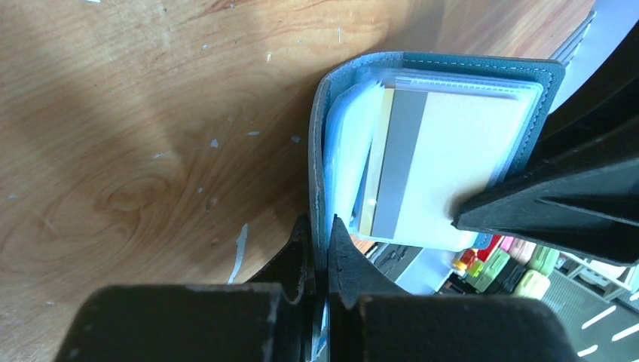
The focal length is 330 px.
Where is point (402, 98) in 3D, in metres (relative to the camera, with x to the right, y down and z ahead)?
(0.030, -0.033, 0.126)

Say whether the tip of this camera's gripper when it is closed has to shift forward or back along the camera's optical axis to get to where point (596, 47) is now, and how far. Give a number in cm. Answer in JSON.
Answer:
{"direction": "forward", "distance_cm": 35.4}

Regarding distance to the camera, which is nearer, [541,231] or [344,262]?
[344,262]

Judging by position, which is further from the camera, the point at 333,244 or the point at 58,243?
the point at 333,244

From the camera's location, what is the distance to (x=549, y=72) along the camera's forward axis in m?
0.118

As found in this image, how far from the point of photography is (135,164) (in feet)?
0.272

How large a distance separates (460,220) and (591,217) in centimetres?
5.7

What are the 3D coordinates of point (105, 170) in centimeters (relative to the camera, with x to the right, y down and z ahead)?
(-5.3, -0.3, 7.8)

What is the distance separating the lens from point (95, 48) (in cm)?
6.5

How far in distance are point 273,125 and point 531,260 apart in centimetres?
440.4

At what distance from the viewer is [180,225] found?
0.104 metres

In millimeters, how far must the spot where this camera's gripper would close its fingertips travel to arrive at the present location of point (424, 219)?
53

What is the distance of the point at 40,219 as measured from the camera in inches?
2.88

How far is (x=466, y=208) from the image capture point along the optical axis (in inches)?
5.94

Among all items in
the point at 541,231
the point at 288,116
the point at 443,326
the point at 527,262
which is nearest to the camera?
the point at 443,326

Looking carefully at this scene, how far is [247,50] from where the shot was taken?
0.090m

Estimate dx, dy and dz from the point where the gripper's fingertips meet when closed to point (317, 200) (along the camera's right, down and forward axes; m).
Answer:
(-0.001, -0.012, -0.046)

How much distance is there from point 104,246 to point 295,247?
0.174 feet

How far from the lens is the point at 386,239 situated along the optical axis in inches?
6.84

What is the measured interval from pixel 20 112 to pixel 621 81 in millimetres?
196

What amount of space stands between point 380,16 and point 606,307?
524.0cm

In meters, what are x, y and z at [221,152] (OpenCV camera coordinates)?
(-0.032, -0.010, 0.102)

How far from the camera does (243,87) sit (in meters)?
0.095

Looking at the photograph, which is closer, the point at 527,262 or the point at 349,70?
the point at 349,70

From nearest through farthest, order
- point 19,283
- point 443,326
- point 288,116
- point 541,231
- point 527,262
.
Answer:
point 443,326
point 19,283
point 288,116
point 541,231
point 527,262

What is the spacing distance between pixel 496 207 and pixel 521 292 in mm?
4164

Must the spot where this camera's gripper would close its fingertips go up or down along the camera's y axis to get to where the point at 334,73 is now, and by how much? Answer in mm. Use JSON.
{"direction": "up", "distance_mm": 57}
